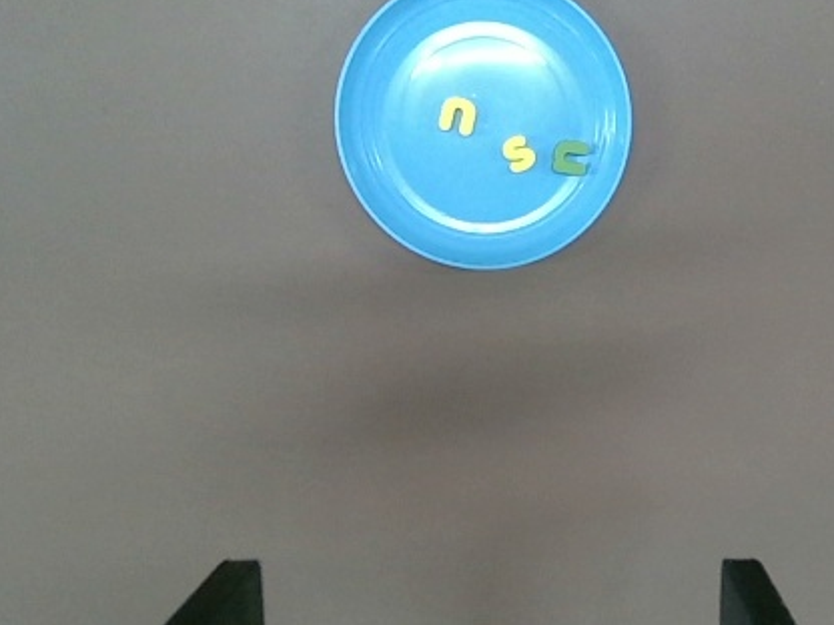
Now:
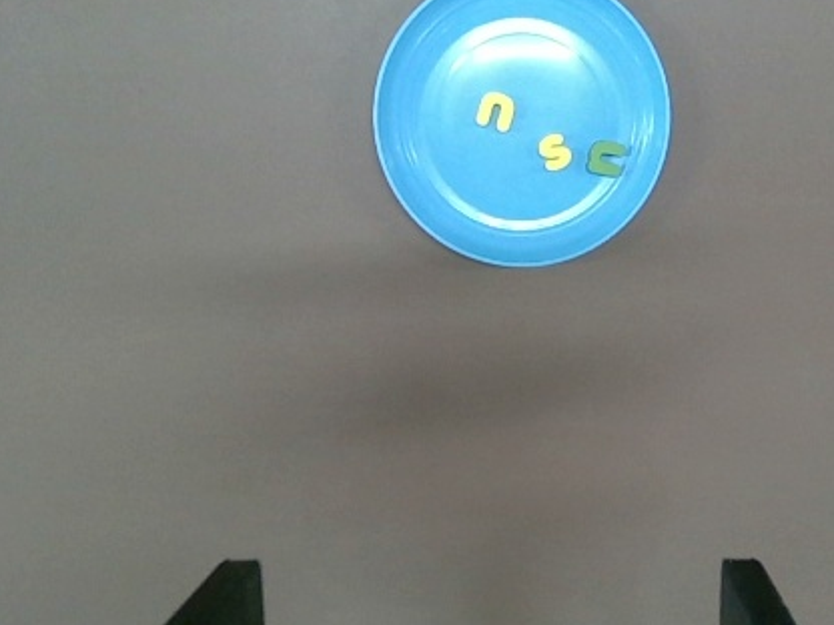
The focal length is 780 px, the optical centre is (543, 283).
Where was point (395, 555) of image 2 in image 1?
[382, 562]
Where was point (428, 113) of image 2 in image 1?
[390, 120]
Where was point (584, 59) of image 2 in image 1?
[544, 59]
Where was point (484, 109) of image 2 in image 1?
[445, 114]
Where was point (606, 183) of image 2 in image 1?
[572, 182]
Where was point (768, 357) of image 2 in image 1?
[745, 349]
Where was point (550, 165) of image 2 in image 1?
[514, 167]
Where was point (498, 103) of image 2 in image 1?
[459, 107]
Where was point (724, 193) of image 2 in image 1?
[691, 187]
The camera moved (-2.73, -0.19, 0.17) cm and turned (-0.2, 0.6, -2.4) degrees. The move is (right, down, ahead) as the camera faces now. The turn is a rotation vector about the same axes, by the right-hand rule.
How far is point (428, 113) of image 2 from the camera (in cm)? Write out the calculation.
Same point in image 1: (390, 120)
Lens distortion: small
Corrected for the turn = (390, 120) rotated by (0.2, -0.6, 2.4) degrees = (388, 110)
Parallax in x = 388 − 428 = -40 px
Pixels from centre = 388 − 543 = -155 px
Depth = (focal length × move right − pixels from centre × move ahead) ÷ parallax = (780 × (-2.73) − (-155) × 0.17) ÷ (-40) = (-2129.4 − (-26.35)) ÷ (-40) = -2103.05 ÷ (-40) = 52.6 cm
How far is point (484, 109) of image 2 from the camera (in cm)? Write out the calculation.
Same point in image 1: (445, 114)
Lens distortion: small
Corrected for the turn = (445, 114) rotated by (0.2, -0.6, 2.4) degrees = (444, 107)
Parallax in x = 444 − 484 = -40 px
Pixels from centre = 444 − 543 = -99 px
Depth = (focal length × move right − pixels from centre × move ahead) ÷ parallax = (780 × (-2.73) − (-99) × 0.17) ÷ (-40) = (-2129.4 − (-16.83)) ÷ (-40) = -2112.57 ÷ (-40) = 52.8 cm
